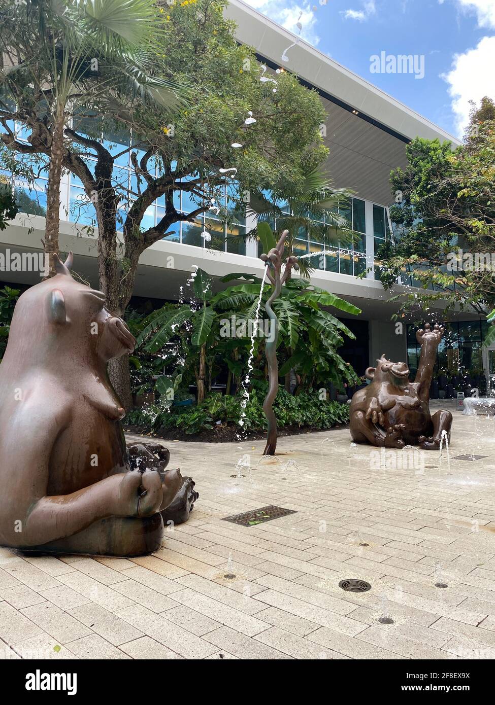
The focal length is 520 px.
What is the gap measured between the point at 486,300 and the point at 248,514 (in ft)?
55.2

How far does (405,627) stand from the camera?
2633 millimetres

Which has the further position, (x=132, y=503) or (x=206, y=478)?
(x=206, y=478)

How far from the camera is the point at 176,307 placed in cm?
1274

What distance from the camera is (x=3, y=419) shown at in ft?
11.6

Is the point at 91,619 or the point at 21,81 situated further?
the point at 21,81

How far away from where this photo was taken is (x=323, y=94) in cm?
1800

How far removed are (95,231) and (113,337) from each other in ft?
34.1

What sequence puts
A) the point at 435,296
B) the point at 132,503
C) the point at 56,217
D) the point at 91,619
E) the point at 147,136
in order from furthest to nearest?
1. the point at 435,296
2. the point at 147,136
3. the point at 56,217
4. the point at 132,503
5. the point at 91,619

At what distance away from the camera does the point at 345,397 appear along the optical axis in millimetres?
18797

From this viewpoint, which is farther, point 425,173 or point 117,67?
point 425,173

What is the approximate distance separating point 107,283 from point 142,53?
14.9 ft

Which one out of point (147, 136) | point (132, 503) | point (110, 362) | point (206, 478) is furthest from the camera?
point (110, 362)

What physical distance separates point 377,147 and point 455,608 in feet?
71.6

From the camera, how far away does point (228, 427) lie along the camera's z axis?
36.3ft

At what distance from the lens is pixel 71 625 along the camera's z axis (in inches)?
103

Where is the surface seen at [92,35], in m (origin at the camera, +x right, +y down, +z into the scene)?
(-2.37, -4.86, 7.89)

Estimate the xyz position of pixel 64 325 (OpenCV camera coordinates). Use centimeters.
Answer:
(-130, -19, 367)

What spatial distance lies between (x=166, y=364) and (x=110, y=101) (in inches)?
228

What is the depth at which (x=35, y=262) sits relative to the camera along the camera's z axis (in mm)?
14148

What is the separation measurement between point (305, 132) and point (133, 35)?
556 cm

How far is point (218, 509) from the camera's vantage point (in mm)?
5113

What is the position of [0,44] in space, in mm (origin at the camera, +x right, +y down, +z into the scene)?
(-4187, -5223, 8734)
